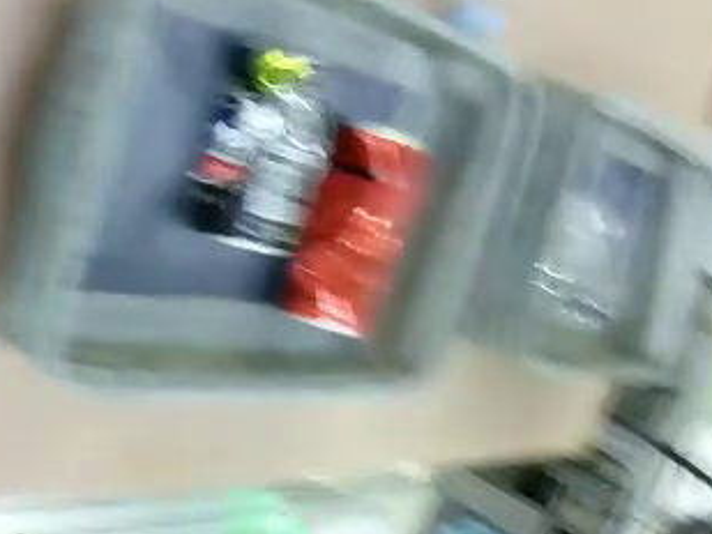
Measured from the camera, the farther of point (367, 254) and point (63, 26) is point (367, 254).
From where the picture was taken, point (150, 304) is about 18.5 inches away.
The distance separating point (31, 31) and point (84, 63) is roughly 1.9 inches.
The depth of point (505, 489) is 79.0 inches.
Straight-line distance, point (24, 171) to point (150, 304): 4.7 inches.
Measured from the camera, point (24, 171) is 15.1 inches away.
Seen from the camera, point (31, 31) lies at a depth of 14.7 inches.
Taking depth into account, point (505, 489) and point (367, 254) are 64.3 inches apart.
